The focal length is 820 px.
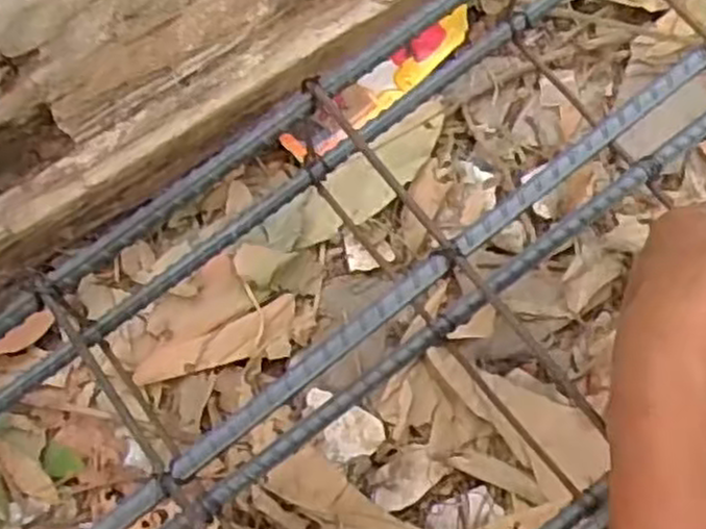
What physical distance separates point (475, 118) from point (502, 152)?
0.032 meters

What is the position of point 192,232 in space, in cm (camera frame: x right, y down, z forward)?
(-10.9, -2.1, 55.5)

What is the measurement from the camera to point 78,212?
1.658 ft

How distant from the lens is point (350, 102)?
22.78 inches

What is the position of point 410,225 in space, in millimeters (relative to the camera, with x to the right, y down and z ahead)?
(39, -27, 564)

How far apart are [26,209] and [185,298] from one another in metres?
0.110

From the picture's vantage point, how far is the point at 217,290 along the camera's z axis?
0.535m

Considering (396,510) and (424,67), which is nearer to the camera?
(396,510)

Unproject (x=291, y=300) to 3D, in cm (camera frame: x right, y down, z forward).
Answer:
(-4.1, 2.4, 53.8)

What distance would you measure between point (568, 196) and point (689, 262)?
0.254m

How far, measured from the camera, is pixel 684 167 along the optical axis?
0.571 m

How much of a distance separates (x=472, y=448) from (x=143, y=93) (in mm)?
305

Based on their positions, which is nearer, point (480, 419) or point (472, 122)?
point (480, 419)

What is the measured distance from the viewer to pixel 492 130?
586mm

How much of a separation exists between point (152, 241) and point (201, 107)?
9.7 centimetres

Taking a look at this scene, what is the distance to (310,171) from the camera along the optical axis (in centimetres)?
45.2

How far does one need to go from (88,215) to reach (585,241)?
0.321 m

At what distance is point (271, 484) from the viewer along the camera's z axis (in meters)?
0.481

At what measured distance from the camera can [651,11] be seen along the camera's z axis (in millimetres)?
583

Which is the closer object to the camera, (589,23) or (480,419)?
(480,419)

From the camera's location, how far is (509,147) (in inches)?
22.91
